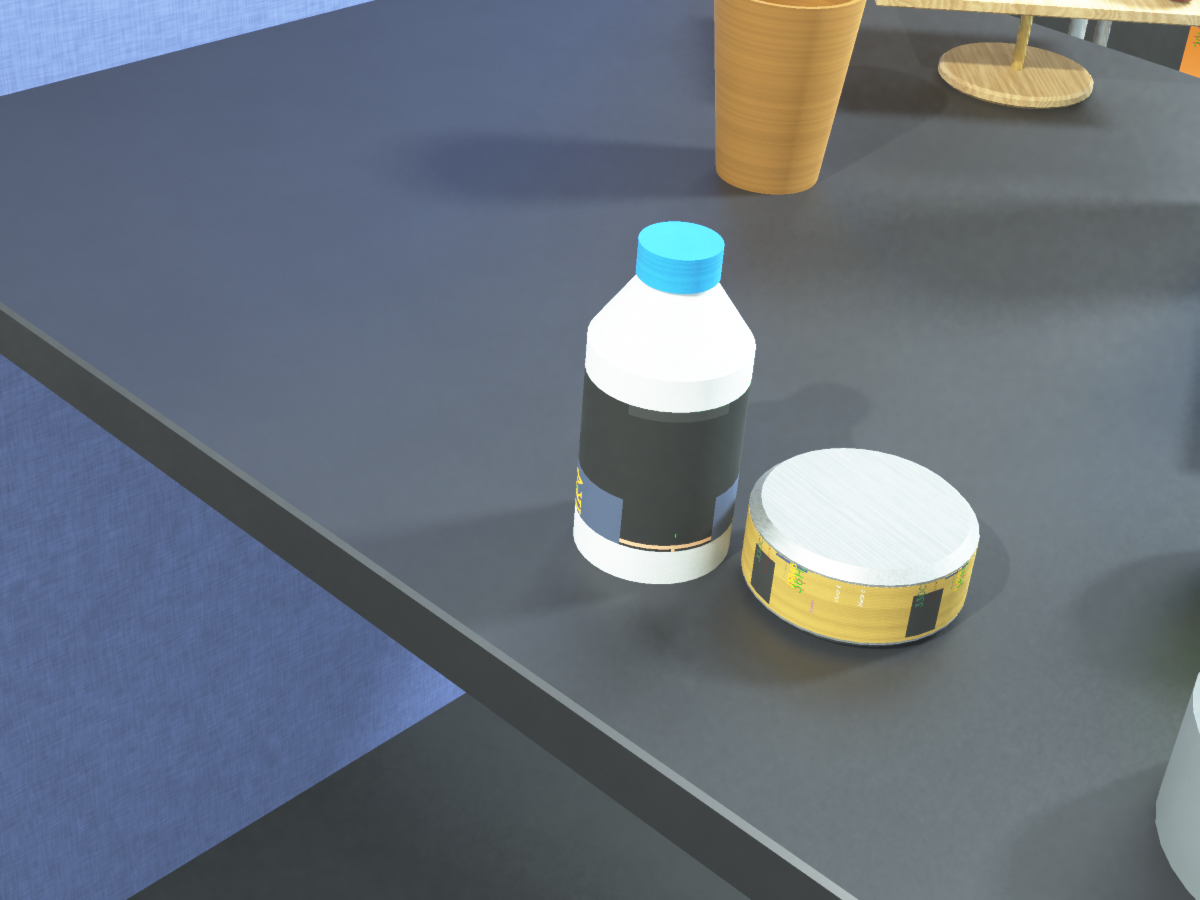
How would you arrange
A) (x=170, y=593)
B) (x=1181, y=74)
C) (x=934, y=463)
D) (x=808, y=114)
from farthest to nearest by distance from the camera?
(x=170, y=593)
(x=1181, y=74)
(x=808, y=114)
(x=934, y=463)

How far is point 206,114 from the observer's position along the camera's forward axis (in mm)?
986

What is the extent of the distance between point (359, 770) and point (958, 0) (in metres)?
0.840

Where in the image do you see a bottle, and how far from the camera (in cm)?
(663, 414), 60.9 cm

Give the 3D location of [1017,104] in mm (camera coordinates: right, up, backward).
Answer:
(258, 213, -1074)

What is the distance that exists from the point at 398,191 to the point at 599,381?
1.110ft

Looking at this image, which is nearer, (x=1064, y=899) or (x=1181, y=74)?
(x=1064, y=899)

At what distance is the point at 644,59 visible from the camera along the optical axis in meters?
1.104

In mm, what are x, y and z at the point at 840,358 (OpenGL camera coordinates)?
(111, 42, -801)

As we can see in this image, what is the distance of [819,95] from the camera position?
35.98 inches

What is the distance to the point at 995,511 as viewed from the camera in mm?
705

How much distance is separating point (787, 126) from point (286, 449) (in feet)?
1.162

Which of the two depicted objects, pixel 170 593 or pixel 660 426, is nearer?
pixel 660 426

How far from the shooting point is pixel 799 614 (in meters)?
0.624

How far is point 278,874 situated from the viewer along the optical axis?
1.401 meters

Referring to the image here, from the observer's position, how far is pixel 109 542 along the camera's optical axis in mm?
1195

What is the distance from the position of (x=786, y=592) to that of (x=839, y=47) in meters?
0.384

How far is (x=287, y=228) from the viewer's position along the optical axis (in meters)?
0.874
